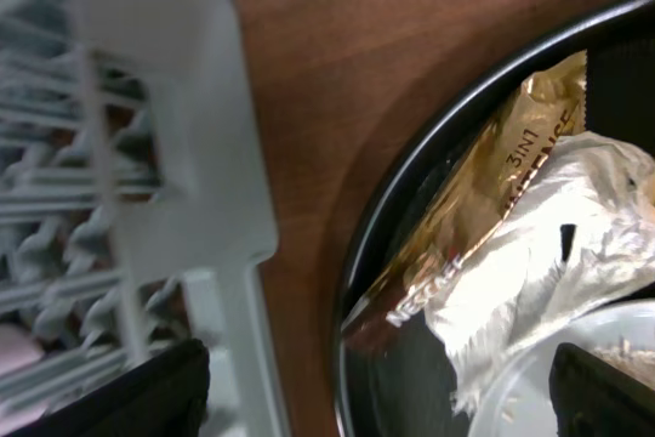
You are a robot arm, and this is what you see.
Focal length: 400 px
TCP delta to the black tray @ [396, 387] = Right by 1.0 centimeters, then down by 11.4 centimeters, then forward by 9.5 centimeters.
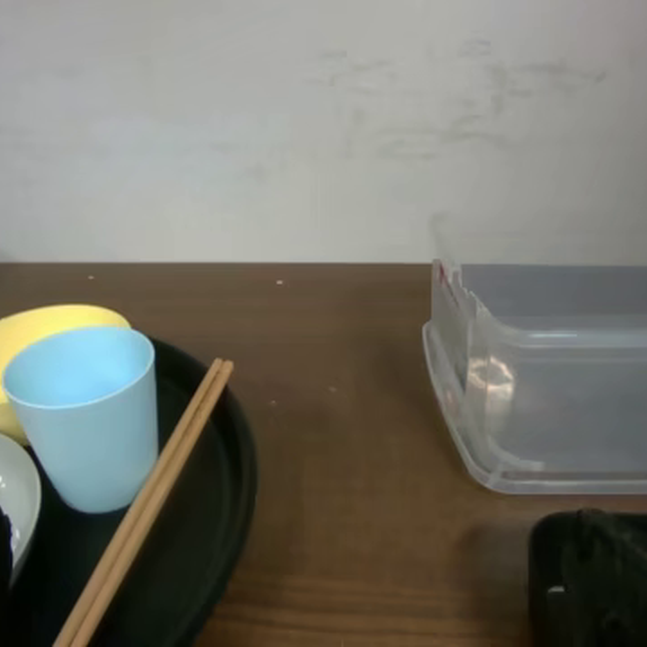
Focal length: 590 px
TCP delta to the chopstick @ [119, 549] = Left by 8.1 centimeters, then down by 14.8 centimeters, then forward by 14.0 centimeters.
